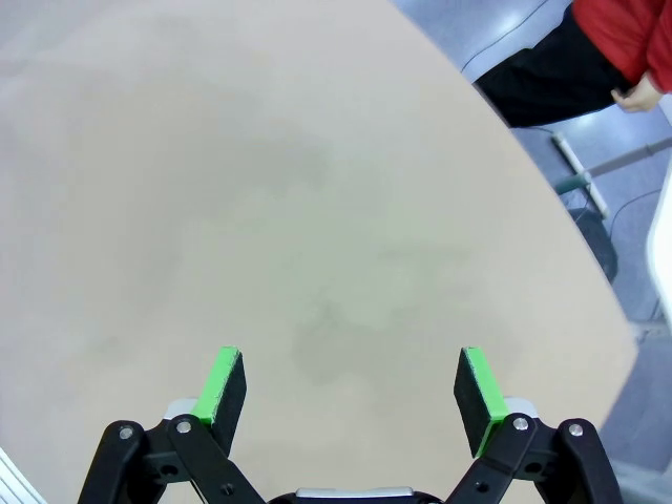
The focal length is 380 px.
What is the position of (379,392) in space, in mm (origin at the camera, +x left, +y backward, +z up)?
(-35, -307, -110)

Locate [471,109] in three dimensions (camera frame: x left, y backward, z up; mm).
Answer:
(-144, -369, 163)

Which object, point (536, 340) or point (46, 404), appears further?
point (536, 340)

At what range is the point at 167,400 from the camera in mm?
263

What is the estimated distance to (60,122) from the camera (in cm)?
26.1

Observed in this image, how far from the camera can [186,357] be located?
27.1 centimetres

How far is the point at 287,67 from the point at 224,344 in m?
0.250

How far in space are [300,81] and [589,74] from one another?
78.3 centimetres

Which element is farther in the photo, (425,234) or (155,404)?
(425,234)

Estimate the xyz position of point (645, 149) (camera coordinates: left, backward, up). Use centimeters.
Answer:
(-141.1, -128.3, 51.5)

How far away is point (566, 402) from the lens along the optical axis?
36.0 centimetres

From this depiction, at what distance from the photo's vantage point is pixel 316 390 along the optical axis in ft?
0.964

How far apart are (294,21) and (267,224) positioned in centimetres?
21.4

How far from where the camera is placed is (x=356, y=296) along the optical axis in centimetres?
31.1

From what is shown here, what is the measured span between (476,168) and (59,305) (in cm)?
40.1

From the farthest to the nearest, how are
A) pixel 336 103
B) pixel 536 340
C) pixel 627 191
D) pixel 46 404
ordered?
pixel 627 191 > pixel 536 340 > pixel 336 103 > pixel 46 404

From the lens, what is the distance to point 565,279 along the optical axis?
1.236 feet

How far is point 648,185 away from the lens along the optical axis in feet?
5.944

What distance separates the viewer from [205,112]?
0.296m

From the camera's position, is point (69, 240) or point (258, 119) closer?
point (69, 240)

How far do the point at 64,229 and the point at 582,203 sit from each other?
6.473 feet

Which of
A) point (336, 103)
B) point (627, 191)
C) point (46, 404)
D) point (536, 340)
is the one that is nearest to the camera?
point (46, 404)

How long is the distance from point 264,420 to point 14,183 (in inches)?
11.93
